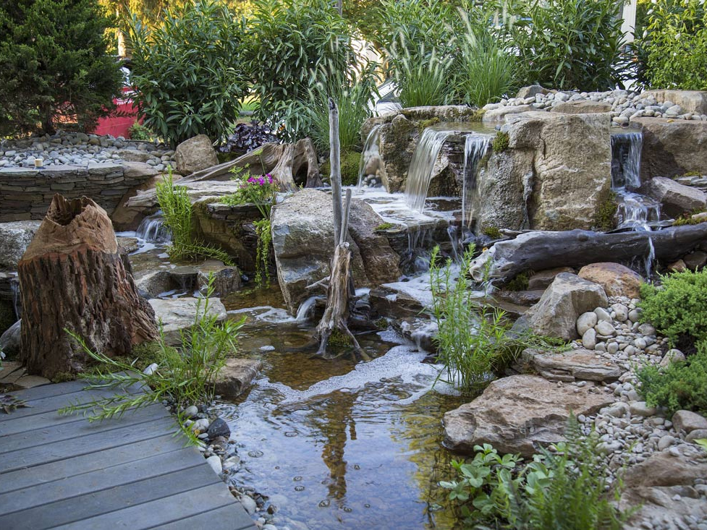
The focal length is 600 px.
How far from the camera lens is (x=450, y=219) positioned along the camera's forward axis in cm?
694

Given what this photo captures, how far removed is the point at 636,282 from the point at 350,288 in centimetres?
236

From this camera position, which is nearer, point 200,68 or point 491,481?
point 491,481

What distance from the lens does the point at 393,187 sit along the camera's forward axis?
8310 millimetres

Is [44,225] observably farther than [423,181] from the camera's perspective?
No

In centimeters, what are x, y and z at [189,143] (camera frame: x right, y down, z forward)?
(-267, -198, 977)

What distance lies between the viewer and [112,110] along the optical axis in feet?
33.7

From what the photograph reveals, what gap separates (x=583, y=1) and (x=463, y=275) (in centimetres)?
795

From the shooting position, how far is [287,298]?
6.08 meters

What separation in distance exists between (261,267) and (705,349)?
480cm

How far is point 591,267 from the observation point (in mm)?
5199

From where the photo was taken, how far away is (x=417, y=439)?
3.75 m

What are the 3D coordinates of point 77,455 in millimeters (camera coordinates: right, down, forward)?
(-1379, 955, 2993)

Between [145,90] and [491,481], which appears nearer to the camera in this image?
[491,481]

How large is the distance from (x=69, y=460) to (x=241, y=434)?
3.54ft

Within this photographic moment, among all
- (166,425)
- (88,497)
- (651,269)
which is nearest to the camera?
(88,497)

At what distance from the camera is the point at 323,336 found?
511cm

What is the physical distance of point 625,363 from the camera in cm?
398

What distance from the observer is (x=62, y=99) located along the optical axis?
943cm

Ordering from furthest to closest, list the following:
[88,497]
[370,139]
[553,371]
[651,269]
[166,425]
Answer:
1. [370,139]
2. [651,269]
3. [553,371]
4. [166,425]
5. [88,497]

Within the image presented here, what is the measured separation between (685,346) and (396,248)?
318cm

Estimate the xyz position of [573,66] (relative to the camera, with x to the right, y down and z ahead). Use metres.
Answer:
(3.67, -3.31, 10.06)

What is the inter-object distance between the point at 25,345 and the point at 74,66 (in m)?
6.51
